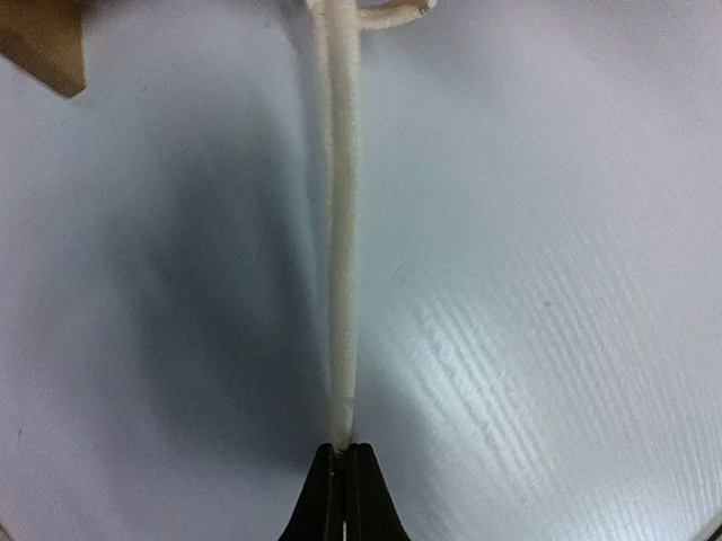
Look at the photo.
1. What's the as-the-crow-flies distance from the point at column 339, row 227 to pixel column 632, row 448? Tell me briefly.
Best guess: 12.2cm.
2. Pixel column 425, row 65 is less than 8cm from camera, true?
no
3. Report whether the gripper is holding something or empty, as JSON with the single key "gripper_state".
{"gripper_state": "holding something"}
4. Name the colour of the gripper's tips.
black
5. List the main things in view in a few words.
cream cord, black gripper tips, pale surface, brownish-orange object in a corner
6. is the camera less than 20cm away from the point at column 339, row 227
yes
